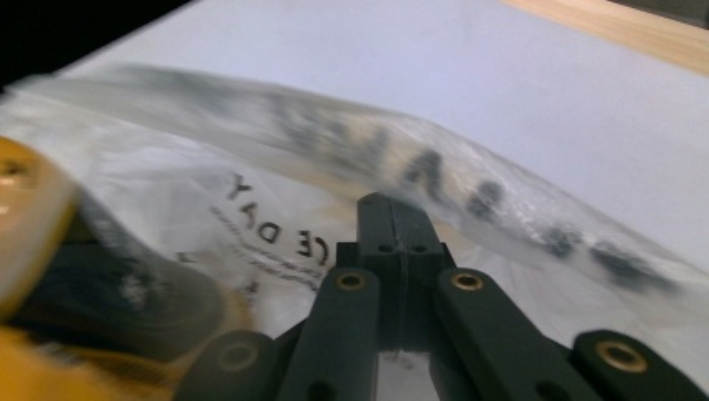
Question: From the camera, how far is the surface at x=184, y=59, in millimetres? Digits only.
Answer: 344

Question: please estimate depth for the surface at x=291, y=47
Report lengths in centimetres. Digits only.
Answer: 31.5

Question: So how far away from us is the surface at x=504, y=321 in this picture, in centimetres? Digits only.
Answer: 5.9

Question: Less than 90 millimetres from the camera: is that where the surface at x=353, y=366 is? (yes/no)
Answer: Yes

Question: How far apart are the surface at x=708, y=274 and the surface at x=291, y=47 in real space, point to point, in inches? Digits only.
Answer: 12.1

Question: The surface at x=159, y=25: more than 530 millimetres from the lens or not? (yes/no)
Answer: No

